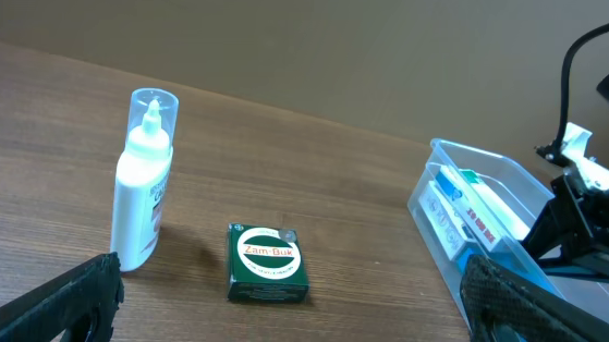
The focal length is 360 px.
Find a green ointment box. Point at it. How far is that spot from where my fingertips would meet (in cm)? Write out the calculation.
Where the fingertips would meet: at (291, 272), depth ≈ 9.5 cm
Green ointment box: at (267, 277), depth ≈ 27.9 cm
Forward = object depth - fingertip depth = 27.9 - 9.5 = 18.4 cm
Right of the fingertips ≈ -2.1 cm
Down from the fingertips ≈ 6.9 cm
Straight-line distance = sqrt(forward^2 + right^2 + down^2) = sqrt(18.4^2 + (-2.1)^2 + 6.9^2) = 19.8 cm
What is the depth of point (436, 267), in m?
0.390
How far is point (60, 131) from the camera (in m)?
0.396
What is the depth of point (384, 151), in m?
0.609
